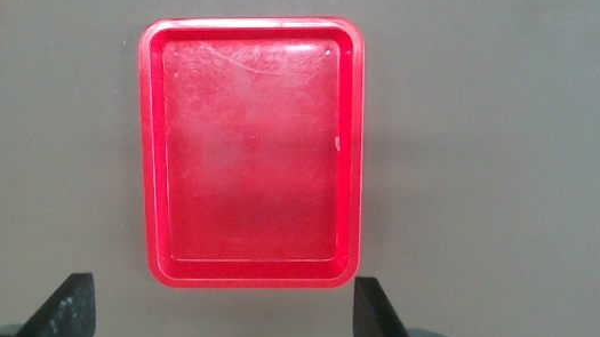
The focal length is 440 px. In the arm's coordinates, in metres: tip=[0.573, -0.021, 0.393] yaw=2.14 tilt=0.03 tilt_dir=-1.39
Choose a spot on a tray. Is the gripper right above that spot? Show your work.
Tray: at (249, 152)
Going straight down, the gripper lands at: (255, 139)
Offset right in the image ≈ -0.008 m
Offset up in the image ≈ -0.016 m
Image right, in the arm's axes = (cos(yaw), sin(yaw)) = (cos(2.14), sin(2.14)) = (-0.539, 0.842)
Image up, in the arm's axes = (-sin(yaw), cos(yaw)) = (-0.842, -0.539)
Move = offset right × image right + offset up × image up = -0.008 × (-0.539, 0.842) + (-0.016) × (-0.842, -0.539) = (0.018, 0.002) m
Goal = tip + move = (0.573, -0.021) + (0.018, 0.002) = (0.591, -0.019) m
Distance to move = √(0.018² + 0.002²) = 0.018 m
Lined up (within 0.02 m)? 0.018 < 0.02, so yes
